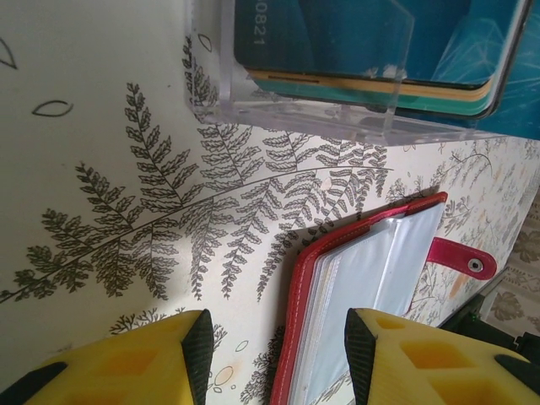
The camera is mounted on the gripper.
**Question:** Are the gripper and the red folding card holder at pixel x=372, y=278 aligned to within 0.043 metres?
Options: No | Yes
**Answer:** No

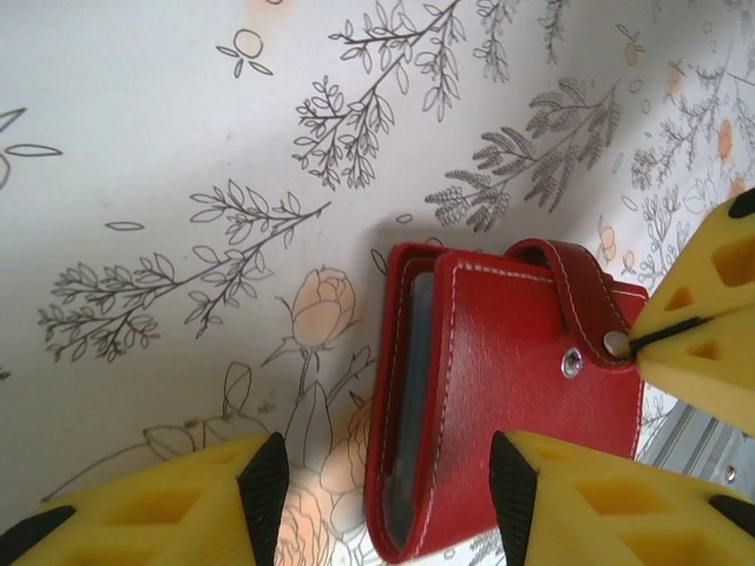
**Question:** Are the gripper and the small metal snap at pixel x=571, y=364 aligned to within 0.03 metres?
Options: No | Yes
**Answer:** No

